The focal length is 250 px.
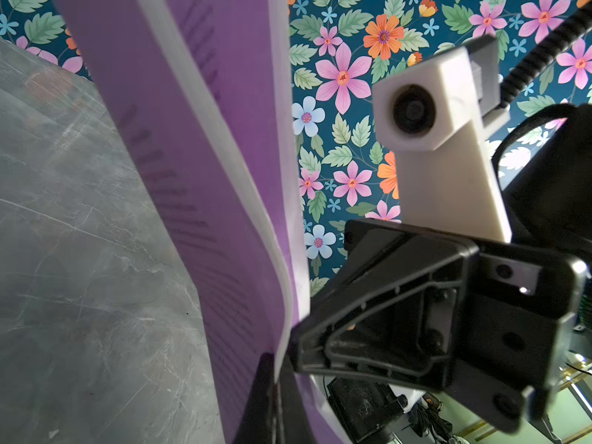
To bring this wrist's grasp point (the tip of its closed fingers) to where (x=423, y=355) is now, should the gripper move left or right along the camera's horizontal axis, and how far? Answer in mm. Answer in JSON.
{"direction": "right", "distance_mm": 60}

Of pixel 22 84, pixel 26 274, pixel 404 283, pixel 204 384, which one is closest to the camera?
pixel 404 283

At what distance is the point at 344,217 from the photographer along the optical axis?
25.50 inches

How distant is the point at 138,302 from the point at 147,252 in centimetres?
8.6

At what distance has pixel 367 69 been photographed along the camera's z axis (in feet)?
1.91

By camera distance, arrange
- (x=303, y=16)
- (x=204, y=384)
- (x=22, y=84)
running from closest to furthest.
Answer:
(x=204, y=384), (x=22, y=84), (x=303, y=16)

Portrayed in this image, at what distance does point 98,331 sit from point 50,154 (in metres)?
0.24

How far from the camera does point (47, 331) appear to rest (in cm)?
18.9

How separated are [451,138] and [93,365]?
0.990 ft

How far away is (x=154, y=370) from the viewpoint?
0.821ft

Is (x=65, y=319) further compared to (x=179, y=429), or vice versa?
(x=179, y=429)

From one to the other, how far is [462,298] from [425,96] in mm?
79

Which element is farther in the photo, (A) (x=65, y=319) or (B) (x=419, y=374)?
(A) (x=65, y=319)

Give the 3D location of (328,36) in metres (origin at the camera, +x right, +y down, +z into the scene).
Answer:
(0.072, -0.394, 0.571)

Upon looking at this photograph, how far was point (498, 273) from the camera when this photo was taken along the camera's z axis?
10.4 centimetres

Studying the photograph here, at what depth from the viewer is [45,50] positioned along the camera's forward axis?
426 millimetres

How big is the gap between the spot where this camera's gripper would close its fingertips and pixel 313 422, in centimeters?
2.7

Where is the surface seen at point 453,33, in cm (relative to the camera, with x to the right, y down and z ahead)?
(34.3, -38.7, 57.2)

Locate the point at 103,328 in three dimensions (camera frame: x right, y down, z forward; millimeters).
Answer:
(-190, 98, 230)

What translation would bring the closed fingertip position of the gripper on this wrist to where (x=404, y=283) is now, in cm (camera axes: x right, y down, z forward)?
(5.0, -2.8, 0.7)

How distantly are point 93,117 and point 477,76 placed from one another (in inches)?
22.56

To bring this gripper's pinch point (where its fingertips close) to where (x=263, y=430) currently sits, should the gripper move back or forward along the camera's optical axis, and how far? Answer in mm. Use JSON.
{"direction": "back", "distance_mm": 35}

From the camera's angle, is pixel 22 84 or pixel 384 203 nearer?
pixel 22 84

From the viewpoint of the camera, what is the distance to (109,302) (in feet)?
0.82

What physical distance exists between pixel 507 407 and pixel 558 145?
0.401ft

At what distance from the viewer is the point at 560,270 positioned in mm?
91

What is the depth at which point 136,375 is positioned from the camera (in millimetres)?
230
